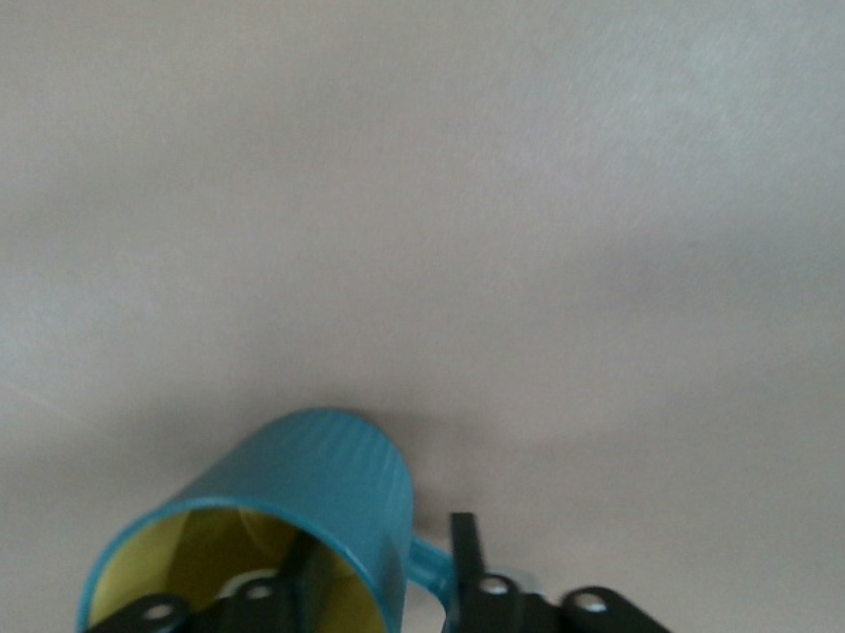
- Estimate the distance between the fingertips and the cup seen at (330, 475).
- Something like 28 millimeters.
